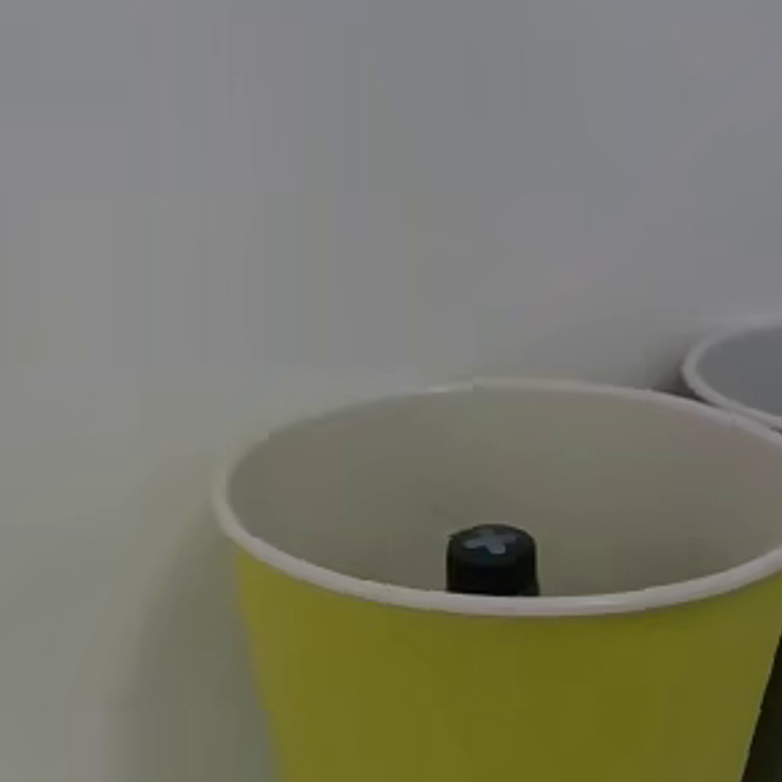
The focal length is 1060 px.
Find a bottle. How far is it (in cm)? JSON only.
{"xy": [474, 557], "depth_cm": 39.0}
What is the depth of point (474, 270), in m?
0.450
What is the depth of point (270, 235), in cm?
41.5
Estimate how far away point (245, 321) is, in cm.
42.5
